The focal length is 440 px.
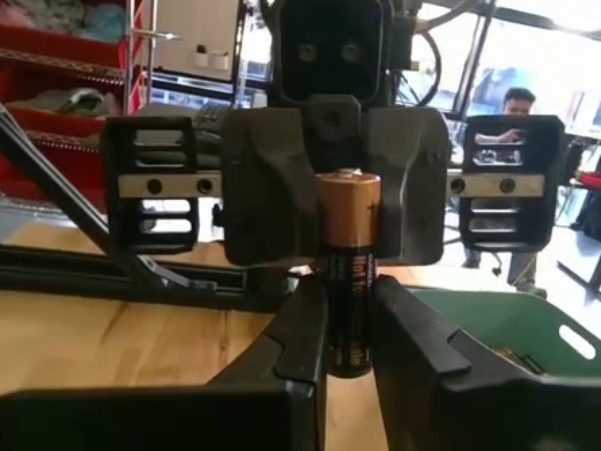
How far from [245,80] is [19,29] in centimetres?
124.7

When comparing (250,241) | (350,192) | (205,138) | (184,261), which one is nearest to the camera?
(350,192)

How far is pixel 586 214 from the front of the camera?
3.450 metres

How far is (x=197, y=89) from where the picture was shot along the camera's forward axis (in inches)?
107.33

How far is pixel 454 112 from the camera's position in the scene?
3.453 m

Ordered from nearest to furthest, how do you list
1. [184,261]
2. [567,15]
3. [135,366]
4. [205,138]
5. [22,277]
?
[205,138], [135,366], [22,277], [184,261], [567,15]

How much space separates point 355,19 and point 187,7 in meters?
2.676

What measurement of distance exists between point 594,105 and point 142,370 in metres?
4.086

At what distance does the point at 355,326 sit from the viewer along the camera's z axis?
0.096m

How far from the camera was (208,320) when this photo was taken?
0.512 m

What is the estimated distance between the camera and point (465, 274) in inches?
29.61

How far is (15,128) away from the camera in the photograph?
0.455 m

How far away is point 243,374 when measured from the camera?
0.061m

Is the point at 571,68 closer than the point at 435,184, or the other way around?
the point at 435,184

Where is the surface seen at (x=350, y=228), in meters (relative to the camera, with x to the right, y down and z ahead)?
(0.011, 0.001, 0.095)

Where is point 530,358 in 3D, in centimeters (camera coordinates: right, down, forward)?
(27.8, 16.1, 52.3)

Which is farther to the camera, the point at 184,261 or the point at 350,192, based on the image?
the point at 184,261

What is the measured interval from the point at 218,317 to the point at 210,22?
244.3cm

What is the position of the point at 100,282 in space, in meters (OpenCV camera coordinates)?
(-0.235, 0.067, 0.517)

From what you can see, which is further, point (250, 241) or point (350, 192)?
point (250, 241)

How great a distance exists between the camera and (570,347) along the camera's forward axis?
48.7cm

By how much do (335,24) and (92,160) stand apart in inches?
83.98

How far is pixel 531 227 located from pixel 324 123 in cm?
9.9
